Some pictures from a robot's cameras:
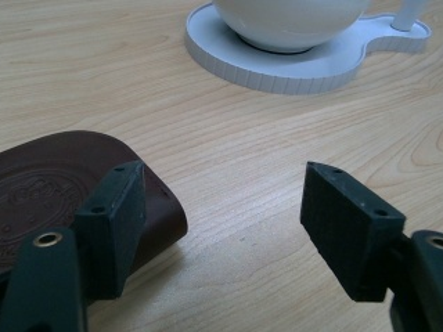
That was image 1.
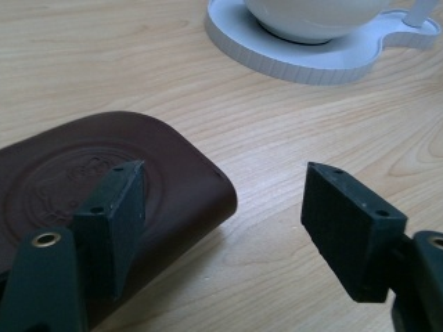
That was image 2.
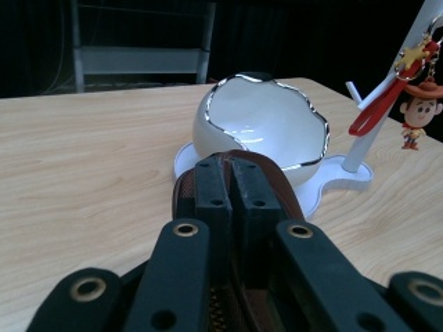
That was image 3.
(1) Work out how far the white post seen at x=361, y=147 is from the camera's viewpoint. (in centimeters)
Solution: 37
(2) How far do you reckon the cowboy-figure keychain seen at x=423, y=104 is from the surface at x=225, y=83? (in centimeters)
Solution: 20
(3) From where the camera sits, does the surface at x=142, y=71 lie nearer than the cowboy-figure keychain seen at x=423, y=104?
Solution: nope
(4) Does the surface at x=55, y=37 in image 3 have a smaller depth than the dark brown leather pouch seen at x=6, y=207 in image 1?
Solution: nope
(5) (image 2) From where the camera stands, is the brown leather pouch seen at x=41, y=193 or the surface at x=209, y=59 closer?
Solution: brown leather pouch seen at x=41, y=193
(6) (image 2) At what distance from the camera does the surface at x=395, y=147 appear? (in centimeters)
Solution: 22
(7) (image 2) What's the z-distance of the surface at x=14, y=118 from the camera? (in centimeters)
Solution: 17
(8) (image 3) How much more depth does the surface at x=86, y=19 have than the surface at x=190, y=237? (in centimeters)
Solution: 144
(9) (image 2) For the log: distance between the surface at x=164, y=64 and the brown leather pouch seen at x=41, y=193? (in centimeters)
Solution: 16
